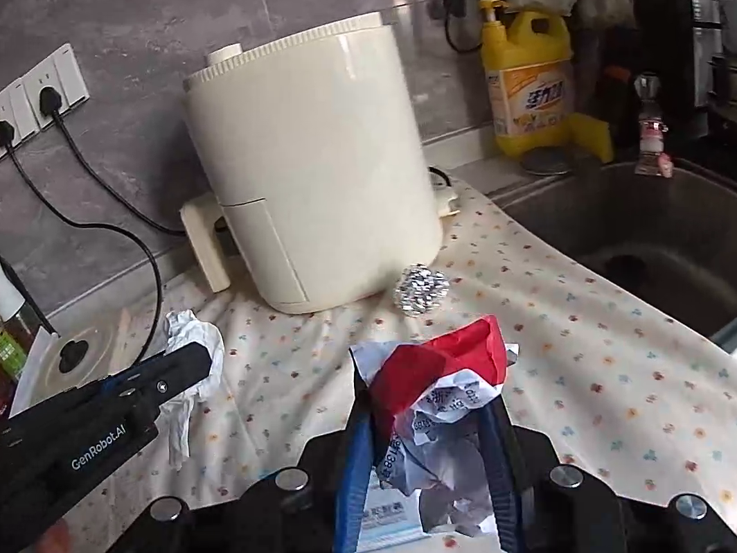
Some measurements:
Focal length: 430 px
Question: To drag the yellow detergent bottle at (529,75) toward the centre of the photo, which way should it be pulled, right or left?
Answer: left

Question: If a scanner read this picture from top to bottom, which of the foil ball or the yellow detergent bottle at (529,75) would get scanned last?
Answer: the foil ball

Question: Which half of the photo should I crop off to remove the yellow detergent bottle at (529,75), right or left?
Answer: right

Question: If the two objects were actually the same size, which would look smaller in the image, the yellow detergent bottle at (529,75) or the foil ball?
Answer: the yellow detergent bottle

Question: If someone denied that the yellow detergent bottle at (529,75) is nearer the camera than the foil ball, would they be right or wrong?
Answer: right

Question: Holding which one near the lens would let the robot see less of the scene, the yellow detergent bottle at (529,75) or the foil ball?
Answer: the yellow detergent bottle

